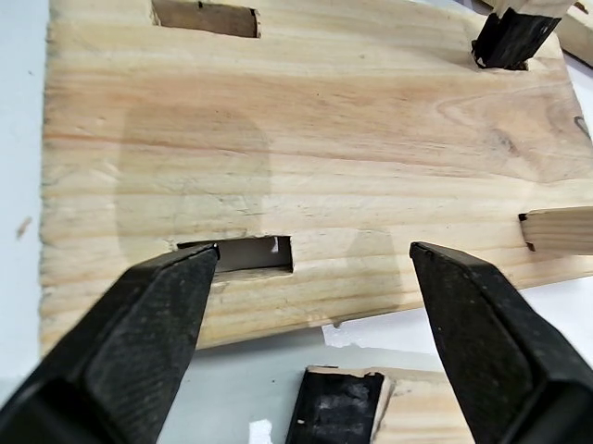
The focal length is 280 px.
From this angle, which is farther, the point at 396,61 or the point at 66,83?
the point at 396,61

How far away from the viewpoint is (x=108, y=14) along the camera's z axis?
110 mm

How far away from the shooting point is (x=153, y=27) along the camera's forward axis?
0.111 m

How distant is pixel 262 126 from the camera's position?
11.3cm

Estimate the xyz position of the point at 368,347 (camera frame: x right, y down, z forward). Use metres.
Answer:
(0.031, 0.053, 0.133)

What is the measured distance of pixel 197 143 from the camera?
0.105 metres

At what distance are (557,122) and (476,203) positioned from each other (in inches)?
3.37

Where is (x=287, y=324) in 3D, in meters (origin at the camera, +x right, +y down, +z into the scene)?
(-0.005, 0.032, 0.101)

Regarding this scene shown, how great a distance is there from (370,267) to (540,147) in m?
0.123

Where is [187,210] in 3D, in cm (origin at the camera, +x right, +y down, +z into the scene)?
(-4.1, -0.9, 10.0)

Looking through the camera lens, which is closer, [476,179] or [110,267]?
[110,267]

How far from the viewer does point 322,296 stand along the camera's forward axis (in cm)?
10.5

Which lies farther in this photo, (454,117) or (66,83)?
(454,117)

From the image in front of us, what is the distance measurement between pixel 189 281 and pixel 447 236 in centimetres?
10.7

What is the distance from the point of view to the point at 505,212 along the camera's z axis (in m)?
0.135

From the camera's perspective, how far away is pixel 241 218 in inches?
4.10

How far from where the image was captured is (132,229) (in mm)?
95

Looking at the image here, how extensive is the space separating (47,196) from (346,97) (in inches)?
4.69

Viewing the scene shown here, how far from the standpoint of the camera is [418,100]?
136mm

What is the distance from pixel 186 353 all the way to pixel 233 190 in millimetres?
57

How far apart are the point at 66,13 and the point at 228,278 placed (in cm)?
12.3
